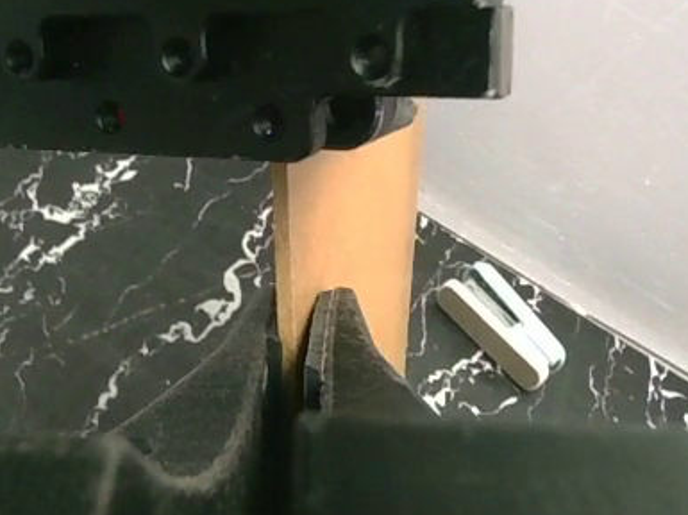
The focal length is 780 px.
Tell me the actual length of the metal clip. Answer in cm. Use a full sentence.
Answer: The longest side of the metal clip is approximately 9.9 cm.
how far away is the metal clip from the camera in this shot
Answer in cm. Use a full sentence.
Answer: As far as I can tell, the metal clip is 60.9 cm from the camera.
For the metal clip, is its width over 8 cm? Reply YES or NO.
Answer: NO.
